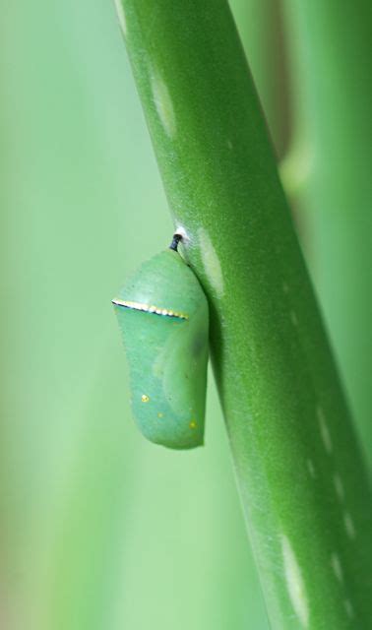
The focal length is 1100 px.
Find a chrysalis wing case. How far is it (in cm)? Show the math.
Pixel: (165, 348)
Endpoints: (159, 254), (173, 447)
Size in the image = √((173 - 159)² + (447 - 254)²) = 194 px
Real size ≈ 2.5 cm
Depth = focal length · real size / size in the image = 1100 · 2.5 / 194 = 14.2 cm
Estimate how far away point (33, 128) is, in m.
0.165
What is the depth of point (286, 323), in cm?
11.8
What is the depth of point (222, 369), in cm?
12.1
